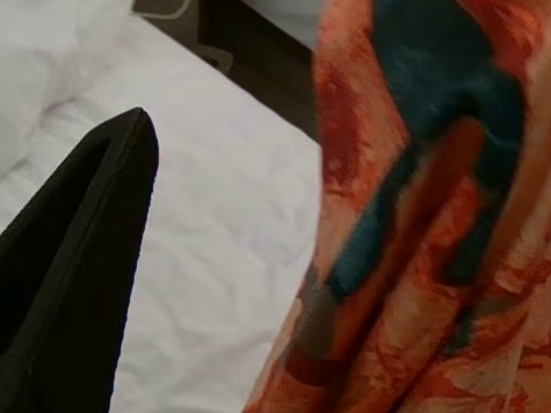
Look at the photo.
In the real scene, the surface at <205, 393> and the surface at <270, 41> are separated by 135.0 cm, point to point.
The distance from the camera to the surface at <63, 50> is 99.6 cm.
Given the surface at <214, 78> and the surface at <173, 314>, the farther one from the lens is the surface at <214, 78>.
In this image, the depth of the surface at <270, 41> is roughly 193.4 cm.
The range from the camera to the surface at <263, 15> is 192.6 cm.
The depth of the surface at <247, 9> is 193.3 cm.
